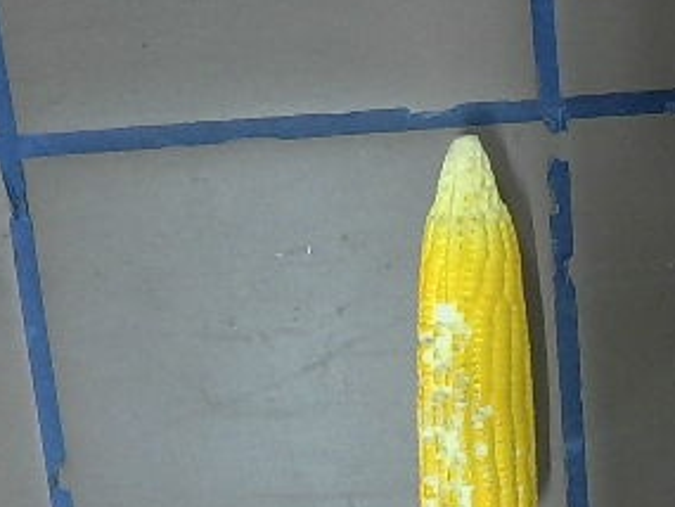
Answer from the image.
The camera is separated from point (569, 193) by 48 cm.
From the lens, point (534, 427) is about 48 cm away.
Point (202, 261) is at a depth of 51 cm.
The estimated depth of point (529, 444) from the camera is 48 cm.
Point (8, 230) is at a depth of 52 cm.
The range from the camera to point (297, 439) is 52 cm.
